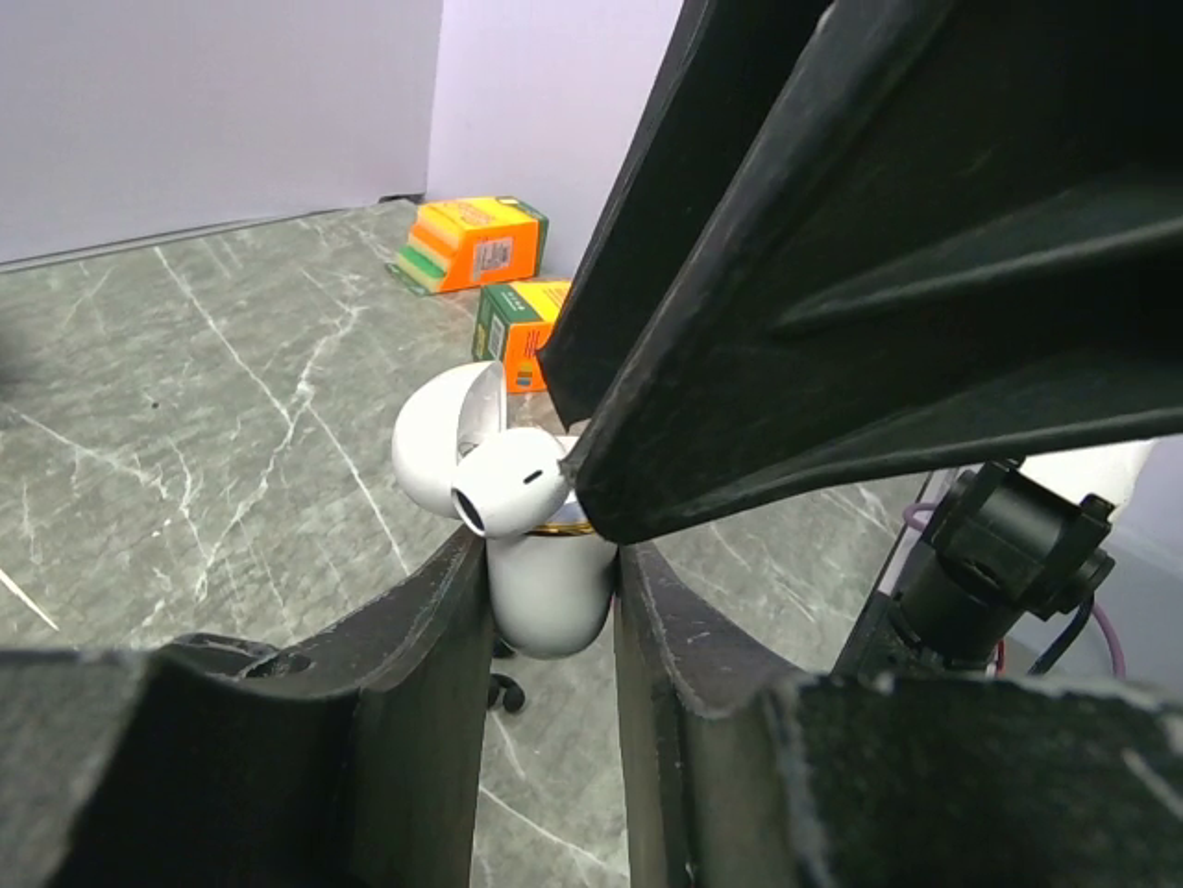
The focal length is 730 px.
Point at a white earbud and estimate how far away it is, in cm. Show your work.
Pixel: (511, 485)
Endpoints: (489, 439), (533, 526)
Apparent size = √((533 - 489)² + (526 - 439)²) = 97 px
Actual size ≈ 1.5 cm
Distance from the camera = focal length · actual size / apparent size = 730 · 1.5 / 97 = 11.3 cm
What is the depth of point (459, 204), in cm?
76.9
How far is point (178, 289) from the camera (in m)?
0.638
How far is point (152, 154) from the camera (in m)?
0.685
